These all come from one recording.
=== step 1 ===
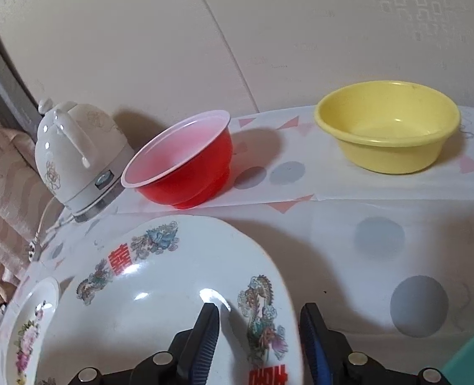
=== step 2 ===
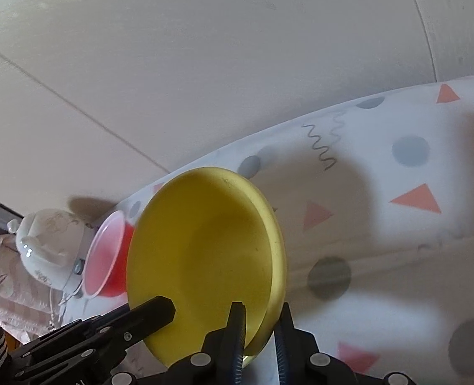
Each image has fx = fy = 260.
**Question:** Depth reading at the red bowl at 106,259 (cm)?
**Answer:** 32.3 centimeters

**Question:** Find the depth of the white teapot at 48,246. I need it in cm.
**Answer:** 34.2 centimeters

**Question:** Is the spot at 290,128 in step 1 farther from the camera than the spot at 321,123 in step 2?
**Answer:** Yep

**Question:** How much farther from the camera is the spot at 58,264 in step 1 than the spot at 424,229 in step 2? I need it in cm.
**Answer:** 16.9 centimeters

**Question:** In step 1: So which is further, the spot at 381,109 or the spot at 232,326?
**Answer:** The spot at 381,109

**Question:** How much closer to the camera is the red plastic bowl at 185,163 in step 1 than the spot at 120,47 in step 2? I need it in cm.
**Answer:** 3.2 centimeters

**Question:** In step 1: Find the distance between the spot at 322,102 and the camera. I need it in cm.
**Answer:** 20.3 centimeters

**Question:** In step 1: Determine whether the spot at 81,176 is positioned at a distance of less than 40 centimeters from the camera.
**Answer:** Yep

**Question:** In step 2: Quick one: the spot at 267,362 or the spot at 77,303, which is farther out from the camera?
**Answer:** The spot at 77,303

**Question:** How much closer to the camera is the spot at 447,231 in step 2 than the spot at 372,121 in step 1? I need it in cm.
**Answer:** 10.2 centimeters

